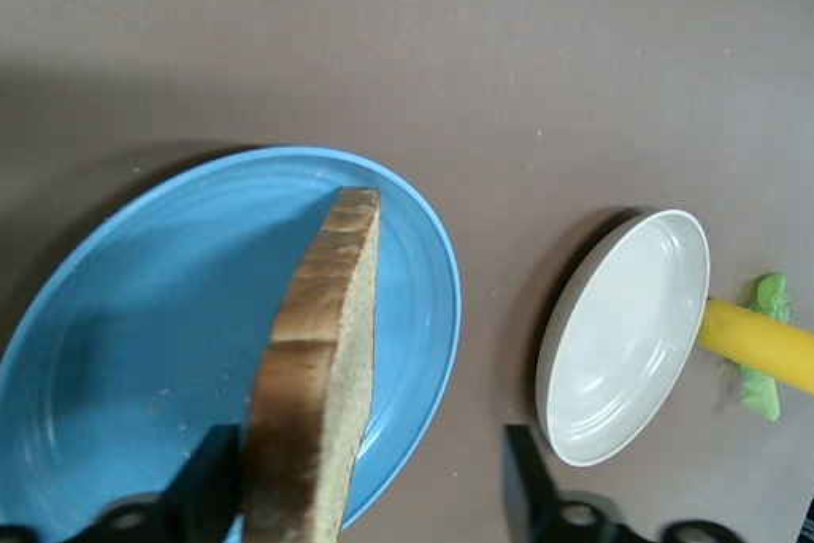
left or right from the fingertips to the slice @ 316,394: Left.
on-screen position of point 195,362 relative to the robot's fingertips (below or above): Above.
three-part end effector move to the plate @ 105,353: 0.101 m left, then 0.008 m up, then 0.059 m forward.
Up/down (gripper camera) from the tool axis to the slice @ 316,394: Up.
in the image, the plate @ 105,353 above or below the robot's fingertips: Above.
